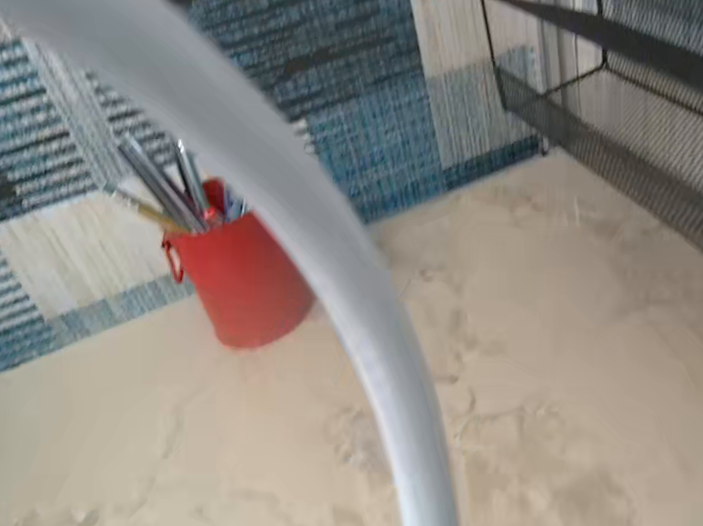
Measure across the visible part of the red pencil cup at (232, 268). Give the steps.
True size ≈ 11.1 cm
Endpoints: (205, 232), (282, 336)
Size in pixels = sqrt((282 - 205)^2 + (336 - 232)^2) = 129 px
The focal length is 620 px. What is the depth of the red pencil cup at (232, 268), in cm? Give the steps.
Depth = focal length * true size / size in pixels = 620 * 11.1 / 129 = 53.3 cm
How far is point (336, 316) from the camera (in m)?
0.07
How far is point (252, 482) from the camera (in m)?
0.43
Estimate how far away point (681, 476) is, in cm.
36.7
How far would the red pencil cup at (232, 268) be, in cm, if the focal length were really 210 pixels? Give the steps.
Depth = focal length * true size / size in pixels = 210 * 11.1 / 129 = 18.1 cm
